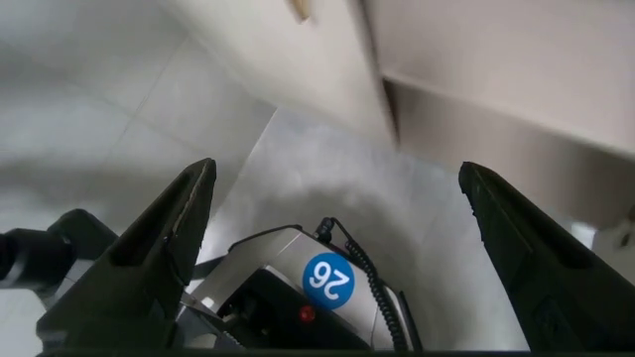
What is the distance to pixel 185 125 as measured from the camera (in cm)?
83.2

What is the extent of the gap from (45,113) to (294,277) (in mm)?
555

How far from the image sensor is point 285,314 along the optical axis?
632mm

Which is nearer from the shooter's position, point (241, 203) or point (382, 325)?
point (382, 325)

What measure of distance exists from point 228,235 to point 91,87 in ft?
1.787

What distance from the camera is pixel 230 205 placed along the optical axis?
1.025m

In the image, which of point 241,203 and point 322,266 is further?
point 241,203

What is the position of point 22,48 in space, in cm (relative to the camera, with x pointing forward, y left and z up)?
(52.4, 48.1, 21.5)

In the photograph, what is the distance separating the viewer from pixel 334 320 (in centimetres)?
61.2

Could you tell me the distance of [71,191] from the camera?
2.233ft

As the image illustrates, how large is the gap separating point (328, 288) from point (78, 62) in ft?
2.070

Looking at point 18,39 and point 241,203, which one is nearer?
point 18,39

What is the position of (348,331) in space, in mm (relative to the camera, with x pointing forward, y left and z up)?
(601, -58, -283)

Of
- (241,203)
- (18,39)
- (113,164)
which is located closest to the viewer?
(18,39)

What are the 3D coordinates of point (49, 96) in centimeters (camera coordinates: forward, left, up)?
(58.0, 48.4, 15.0)

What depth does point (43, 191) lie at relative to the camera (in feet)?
2.089

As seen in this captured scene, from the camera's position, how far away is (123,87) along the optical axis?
0.676m

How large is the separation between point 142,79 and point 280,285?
20.82 inches

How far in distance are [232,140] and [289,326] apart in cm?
57.5

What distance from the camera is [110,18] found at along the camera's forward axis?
1.970 ft

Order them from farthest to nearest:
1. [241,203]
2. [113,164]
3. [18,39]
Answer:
[241,203] > [113,164] > [18,39]

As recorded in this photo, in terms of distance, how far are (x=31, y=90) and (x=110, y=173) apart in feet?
0.745

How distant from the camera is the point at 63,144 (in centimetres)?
63.0
